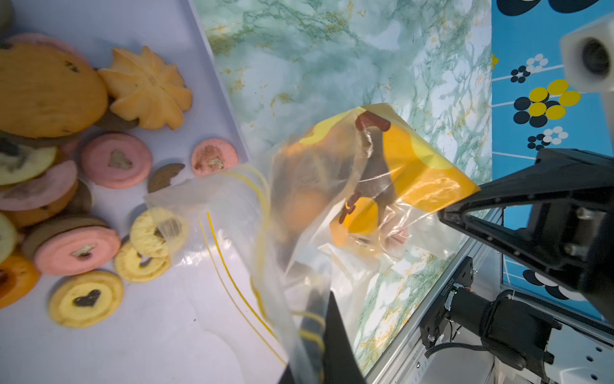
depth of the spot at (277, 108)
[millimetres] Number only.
187
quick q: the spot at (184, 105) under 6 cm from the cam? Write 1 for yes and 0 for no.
0
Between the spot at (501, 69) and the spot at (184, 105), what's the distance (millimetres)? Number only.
641
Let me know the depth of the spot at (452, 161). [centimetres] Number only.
39.2
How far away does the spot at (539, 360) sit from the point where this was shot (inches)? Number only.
11.9
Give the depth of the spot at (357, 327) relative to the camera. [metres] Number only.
0.284
